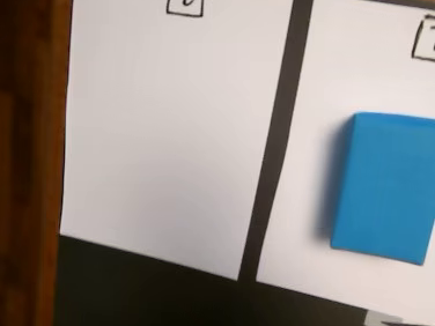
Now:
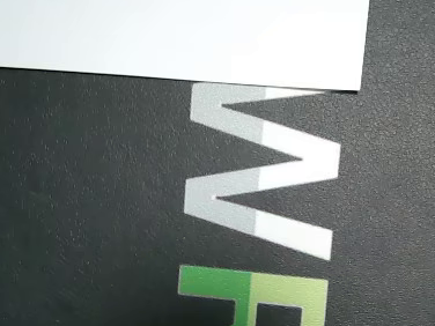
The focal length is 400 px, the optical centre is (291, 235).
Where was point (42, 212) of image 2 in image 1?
out of view
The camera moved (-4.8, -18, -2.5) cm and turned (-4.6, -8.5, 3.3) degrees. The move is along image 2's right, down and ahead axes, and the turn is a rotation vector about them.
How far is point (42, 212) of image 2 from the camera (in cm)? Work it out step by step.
Match in image 1: out of view, so can't triangulate
Depth ≈ 11.9 cm
